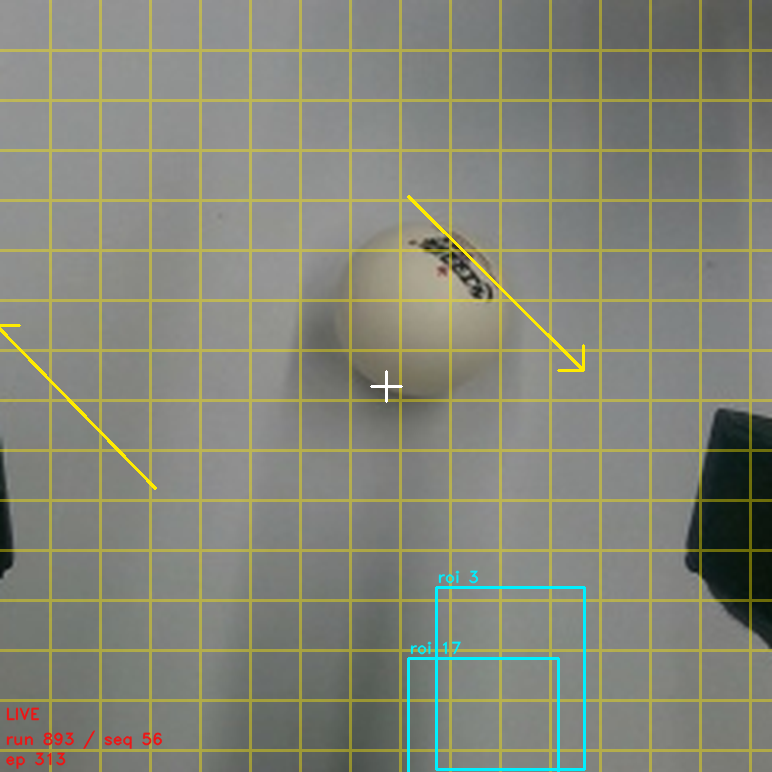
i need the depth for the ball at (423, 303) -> 147 millimetres
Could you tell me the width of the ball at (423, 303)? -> 38 millimetres
